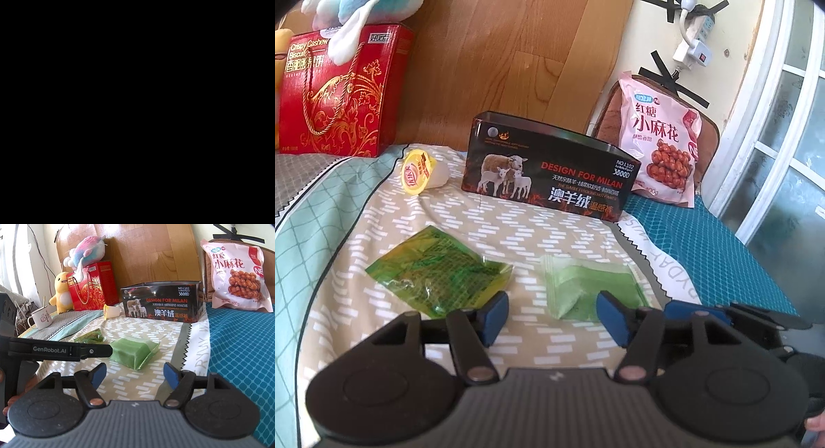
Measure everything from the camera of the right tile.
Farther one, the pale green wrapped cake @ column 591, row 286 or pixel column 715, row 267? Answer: pixel column 715, row 267
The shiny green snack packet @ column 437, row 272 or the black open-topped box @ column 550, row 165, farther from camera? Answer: the black open-topped box
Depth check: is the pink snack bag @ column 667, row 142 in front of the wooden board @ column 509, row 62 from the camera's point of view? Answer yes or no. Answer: no
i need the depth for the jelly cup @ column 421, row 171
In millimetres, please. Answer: 224 mm
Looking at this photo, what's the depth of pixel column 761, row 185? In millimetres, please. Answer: 508 mm
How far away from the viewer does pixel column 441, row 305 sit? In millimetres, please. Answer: 138 mm
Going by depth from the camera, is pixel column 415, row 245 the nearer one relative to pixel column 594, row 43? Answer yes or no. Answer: yes
